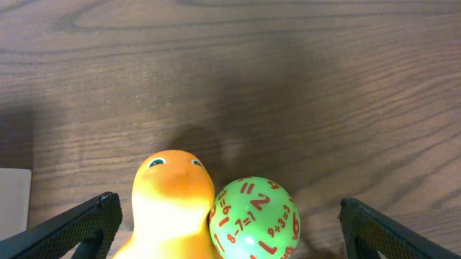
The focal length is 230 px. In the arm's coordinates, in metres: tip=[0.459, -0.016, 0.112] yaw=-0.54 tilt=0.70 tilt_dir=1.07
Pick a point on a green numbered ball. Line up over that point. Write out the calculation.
Green numbered ball: at (255, 226)
Spot straight below the gripper: (231, 206)
Gap right in the picture ≈ 0.015 m
Gap up in the picture ≈ -0.012 m
Picture right, in the arm's axes = (cos(yaw), sin(yaw)) = (cos(-0.54), sin(-0.54)) = (0.858, -0.514)
Picture up, in the arm's axes = (-sin(yaw), cos(yaw)) = (0.514, 0.858)
Move = gap right · picture right + gap up · picture up = 0.015 · (0.858, -0.514) + (-0.012) · (0.514, 0.858) = (0.007, -0.018) m
Target = tip + move = (0.459, -0.016) + (0.007, -0.018) = (0.466, -0.034) m
Distance to move = √(0.007² + (-0.018)²) = 0.019 m
Lined up before moving (within 0.02 m)? 0.019 < 0.02, so yes
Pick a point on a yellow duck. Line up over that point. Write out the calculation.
Yellow duck: at (173, 188)
Spot straight below the gripper: (231, 206)
Gap right in the picture ≈ -0.037 m
Gap up in the picture ≈ 0.012 m
Picture right, in the arm's axes = (cos(yaw), sin(yaw)) = (cos(-0.54), sin(-0.54)) = (0.858, -0.514)
Picture up, in the arm's axes = (-sin(yaw), cos(yaw)) = (0.514, 0.858)
Move = gap right · picture right + gap up · picture up = -0.037 · (0.858, -0.514) + 0.012 · (0.514, 0.858) = (-0.026, 0.029) m
Target = tip + move = (0.459, -0.016) + (-0.026, 0.029) = (0.433, 0.013) m
Distance to move = √((-0.026)² + 0.029²) = 0.039 m
Lined up before moving (within 0.02 m)? 0.039 ≥ 0.02, so no
